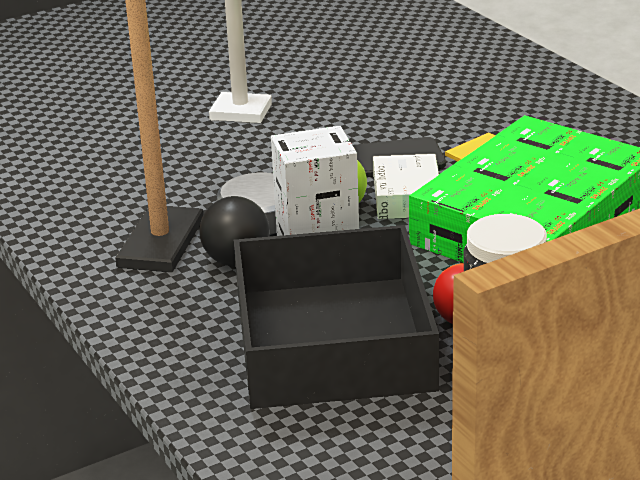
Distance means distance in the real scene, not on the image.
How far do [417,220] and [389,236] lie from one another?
0.07m

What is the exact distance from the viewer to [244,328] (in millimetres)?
1278

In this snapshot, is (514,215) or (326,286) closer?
(514,215)

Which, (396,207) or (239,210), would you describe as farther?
(396,207)

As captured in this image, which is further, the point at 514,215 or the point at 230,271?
the point at 230,271

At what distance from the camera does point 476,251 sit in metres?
1.24

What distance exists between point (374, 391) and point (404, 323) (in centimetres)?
11.4

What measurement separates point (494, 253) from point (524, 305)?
50.2cm

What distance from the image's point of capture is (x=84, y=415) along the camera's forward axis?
8.033ft

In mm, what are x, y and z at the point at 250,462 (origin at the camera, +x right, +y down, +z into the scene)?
(-57, 182, 1216)

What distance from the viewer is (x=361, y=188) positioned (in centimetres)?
154.6

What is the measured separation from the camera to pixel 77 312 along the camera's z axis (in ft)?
4.66

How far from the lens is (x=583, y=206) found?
1445mm

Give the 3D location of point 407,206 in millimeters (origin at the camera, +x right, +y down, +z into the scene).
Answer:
(91, -35, 1547)

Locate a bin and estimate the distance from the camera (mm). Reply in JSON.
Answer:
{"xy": [334, 306], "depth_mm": 1408}

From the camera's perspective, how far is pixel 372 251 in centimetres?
142.6

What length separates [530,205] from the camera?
1.45m

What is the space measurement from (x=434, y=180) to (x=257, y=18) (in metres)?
0.63
